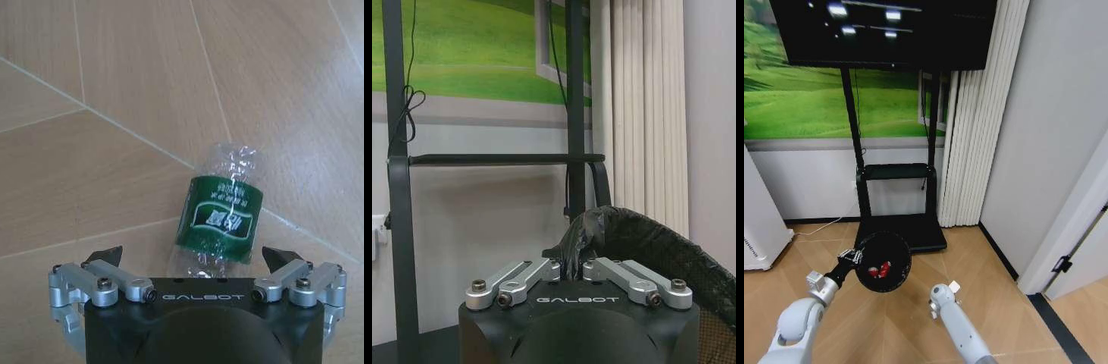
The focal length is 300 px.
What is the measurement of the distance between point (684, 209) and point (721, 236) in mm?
156

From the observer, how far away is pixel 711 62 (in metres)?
1.06

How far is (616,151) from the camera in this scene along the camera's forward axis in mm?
1011

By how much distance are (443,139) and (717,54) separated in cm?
96.9

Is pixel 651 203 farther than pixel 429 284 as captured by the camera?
Yes

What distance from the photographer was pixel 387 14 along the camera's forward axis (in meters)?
0.71

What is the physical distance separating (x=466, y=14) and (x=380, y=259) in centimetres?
77.8

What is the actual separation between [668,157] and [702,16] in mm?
528

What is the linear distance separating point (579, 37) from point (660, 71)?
329 millimetres

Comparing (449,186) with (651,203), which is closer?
(449,186)

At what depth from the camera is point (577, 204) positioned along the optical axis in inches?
38.48

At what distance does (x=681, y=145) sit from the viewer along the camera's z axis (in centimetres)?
112.4

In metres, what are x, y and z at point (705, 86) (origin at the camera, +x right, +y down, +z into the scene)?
(0.553, -0.349, 1.090)

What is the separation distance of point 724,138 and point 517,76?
2.447ft

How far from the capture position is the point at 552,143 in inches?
41.98

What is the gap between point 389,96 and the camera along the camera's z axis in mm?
723

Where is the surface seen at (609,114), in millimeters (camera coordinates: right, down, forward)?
(184, -224, 996)

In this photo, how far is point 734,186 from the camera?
1017 millimetres

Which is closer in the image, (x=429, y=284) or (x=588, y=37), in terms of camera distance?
(x=429, y=284)

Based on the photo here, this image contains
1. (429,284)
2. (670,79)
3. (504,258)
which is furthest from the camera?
(670,79)

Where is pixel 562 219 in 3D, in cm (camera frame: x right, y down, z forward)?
(2.8, 13.7, 109.1)

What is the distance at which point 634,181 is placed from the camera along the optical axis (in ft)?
3.40

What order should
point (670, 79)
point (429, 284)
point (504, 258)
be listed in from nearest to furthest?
1. point (429, 284)
2. point (504, 258)
3. point (670, 79)
